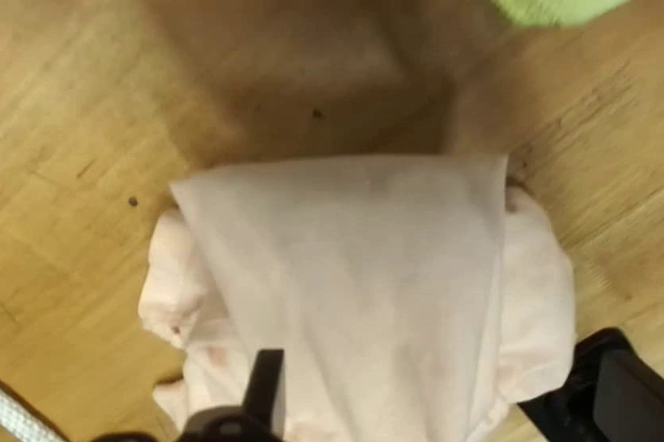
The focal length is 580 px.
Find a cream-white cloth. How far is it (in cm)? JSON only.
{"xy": [367, 261], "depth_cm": 21.1}
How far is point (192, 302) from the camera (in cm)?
28.9
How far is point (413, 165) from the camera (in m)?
0.220
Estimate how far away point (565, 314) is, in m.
0.286
